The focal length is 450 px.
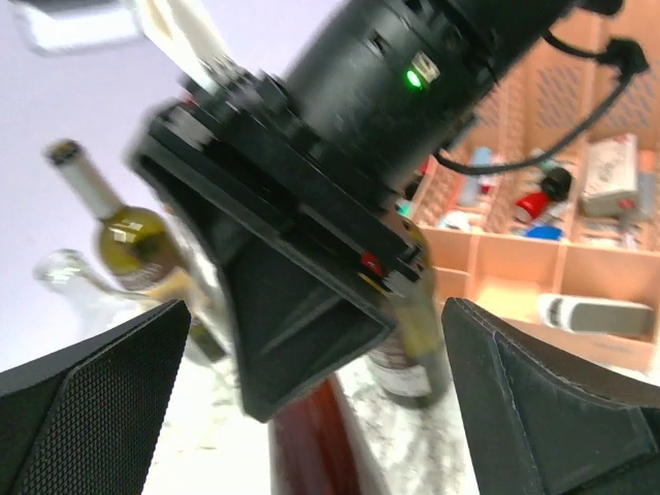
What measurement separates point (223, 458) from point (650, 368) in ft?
1.366

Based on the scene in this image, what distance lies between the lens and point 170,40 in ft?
0.446

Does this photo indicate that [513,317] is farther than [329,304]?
Yes

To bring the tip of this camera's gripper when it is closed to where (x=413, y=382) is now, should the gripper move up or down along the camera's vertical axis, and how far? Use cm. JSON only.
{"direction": "down", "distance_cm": 9.7}

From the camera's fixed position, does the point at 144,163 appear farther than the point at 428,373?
No

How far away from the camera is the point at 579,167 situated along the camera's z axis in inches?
21.48

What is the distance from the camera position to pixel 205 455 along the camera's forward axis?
45.9cm

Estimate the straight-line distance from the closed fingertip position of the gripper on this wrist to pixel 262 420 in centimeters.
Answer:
6.1

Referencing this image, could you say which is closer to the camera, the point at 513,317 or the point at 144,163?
the point at 144,163

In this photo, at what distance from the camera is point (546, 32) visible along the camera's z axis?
133 mm

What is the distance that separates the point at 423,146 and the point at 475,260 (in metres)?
0.338

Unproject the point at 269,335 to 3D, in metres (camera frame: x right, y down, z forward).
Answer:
(-0.022, 0.032, 0.162)

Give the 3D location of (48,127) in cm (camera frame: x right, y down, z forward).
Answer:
(-35.0, -15.0, 55.8)

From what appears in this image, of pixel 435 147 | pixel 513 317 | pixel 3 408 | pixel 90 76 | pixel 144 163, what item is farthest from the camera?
pixel 90 76

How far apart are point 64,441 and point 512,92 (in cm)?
61.0

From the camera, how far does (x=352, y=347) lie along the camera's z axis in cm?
16.0

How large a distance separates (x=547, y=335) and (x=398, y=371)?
0.153 meters

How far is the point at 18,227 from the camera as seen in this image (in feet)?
1.730

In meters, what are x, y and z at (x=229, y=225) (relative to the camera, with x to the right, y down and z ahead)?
(-0.031, -0.007, 0.140)

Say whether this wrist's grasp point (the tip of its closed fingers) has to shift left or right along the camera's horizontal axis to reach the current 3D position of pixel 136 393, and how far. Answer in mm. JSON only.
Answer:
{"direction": "left", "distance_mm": 42}

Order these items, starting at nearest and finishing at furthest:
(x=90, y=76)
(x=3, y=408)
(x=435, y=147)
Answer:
1. (x=3, y=408)
2. (x=435, y=147)
3. (x=90, y=76)

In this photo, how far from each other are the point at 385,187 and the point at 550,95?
0.517m

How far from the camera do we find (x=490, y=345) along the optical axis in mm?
110

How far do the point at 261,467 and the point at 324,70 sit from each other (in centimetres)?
40.7

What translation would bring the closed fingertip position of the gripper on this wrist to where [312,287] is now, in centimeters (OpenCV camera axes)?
(-0.1, -0.7, 0.3)

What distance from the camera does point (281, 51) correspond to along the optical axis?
0.734 m

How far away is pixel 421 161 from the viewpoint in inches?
5.75
